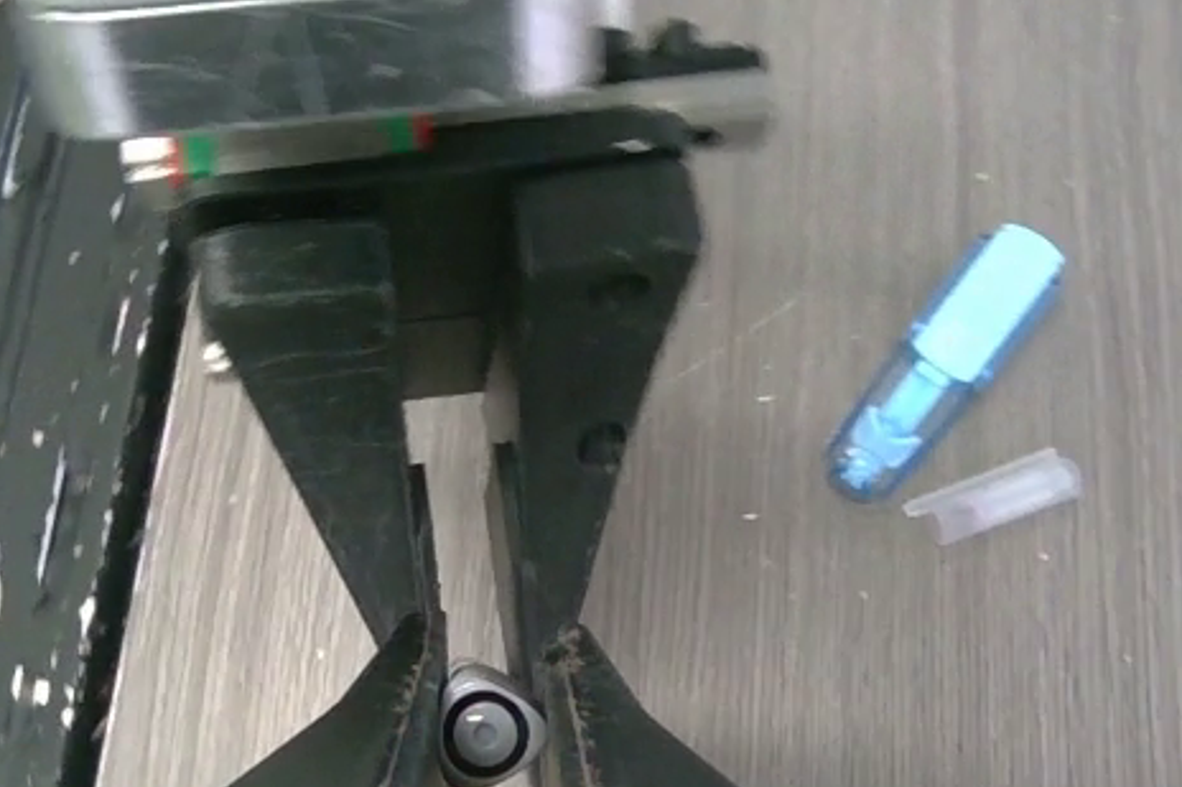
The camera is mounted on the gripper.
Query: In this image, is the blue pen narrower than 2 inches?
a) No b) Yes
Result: b)
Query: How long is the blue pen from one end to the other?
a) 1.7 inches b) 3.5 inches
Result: b)
